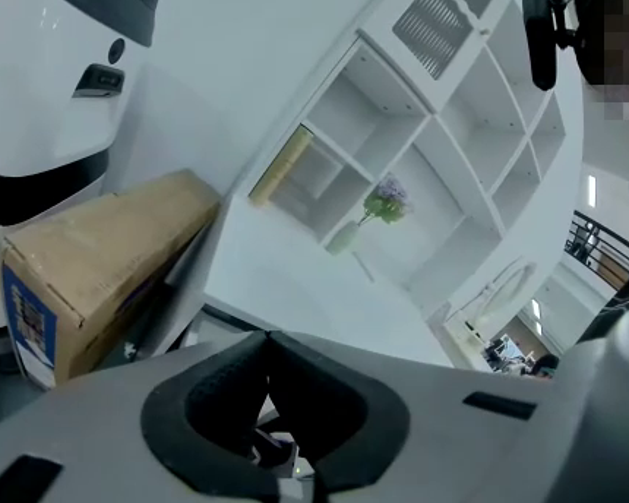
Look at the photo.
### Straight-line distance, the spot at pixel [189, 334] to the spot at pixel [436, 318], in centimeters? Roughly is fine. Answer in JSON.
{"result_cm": 161}

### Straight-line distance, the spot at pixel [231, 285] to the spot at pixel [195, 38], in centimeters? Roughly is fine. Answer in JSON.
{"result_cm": 79}

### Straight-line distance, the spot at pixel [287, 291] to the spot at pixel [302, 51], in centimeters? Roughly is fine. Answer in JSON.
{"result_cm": 74}

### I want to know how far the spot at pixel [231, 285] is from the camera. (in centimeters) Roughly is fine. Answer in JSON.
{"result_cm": 29}

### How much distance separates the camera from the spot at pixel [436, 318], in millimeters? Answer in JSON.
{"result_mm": 1486}

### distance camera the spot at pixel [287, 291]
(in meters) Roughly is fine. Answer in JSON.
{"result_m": 0.38}

